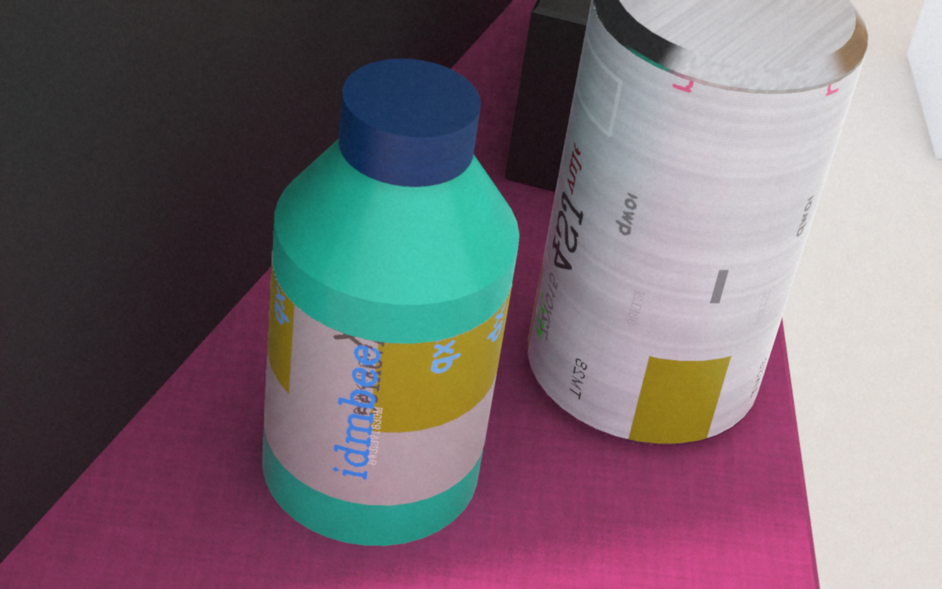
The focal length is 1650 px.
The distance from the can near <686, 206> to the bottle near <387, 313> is 8 cm.
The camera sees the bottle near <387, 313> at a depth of 36 cm.
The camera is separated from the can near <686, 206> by 39 cm.
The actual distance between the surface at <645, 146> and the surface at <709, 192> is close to 2 cm.
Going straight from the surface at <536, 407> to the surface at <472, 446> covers 5 cm.
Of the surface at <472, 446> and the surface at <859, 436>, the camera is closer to the surface at <472, 446>.
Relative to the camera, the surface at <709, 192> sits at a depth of 39 cm.
